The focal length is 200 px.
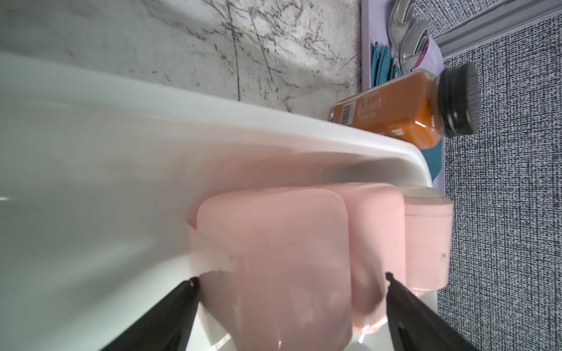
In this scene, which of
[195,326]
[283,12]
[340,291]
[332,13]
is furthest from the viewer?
[332,13]

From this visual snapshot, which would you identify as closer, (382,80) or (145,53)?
(145,53)

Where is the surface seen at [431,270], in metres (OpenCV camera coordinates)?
(0.088, 0.053, 0.120)

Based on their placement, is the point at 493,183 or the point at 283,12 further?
the point at 493,183

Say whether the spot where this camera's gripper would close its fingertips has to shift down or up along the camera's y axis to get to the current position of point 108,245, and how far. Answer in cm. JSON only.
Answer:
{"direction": "up", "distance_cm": 2.1}

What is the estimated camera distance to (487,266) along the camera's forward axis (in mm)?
390

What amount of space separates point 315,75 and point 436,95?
0.09m

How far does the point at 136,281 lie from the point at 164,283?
12 millimetres

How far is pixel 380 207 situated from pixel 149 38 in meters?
0.14

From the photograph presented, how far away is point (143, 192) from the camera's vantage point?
0.324ft

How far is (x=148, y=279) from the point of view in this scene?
10.0 centimetres

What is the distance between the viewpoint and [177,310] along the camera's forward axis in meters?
0.08

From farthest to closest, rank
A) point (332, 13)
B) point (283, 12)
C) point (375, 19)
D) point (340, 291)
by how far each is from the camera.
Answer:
point (375, 19)
point (332, 13)
point (283, 12)
point (340, 291)

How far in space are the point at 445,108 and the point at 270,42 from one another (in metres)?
0.13

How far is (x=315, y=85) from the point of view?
176 millimetres

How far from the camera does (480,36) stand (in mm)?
355

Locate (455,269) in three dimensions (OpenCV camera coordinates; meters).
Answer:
(0.370, 0.187, 0.430)

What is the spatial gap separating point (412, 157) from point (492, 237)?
408mm

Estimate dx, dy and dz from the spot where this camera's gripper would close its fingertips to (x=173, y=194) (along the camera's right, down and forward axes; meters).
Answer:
(-0.062, -0.042, 0.012)

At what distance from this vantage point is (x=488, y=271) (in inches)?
15.33

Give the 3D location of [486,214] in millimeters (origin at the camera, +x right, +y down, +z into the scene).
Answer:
(392, 66, 384)

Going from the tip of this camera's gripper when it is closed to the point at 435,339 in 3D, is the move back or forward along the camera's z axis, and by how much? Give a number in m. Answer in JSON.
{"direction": "back", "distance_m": 0.033}

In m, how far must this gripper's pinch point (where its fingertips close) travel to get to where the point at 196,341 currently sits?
0.07

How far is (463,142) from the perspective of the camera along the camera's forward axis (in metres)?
0.40

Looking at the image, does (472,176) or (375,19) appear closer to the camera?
(375,19)

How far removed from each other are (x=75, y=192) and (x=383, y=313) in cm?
14.7

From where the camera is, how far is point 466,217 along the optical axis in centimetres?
40.8
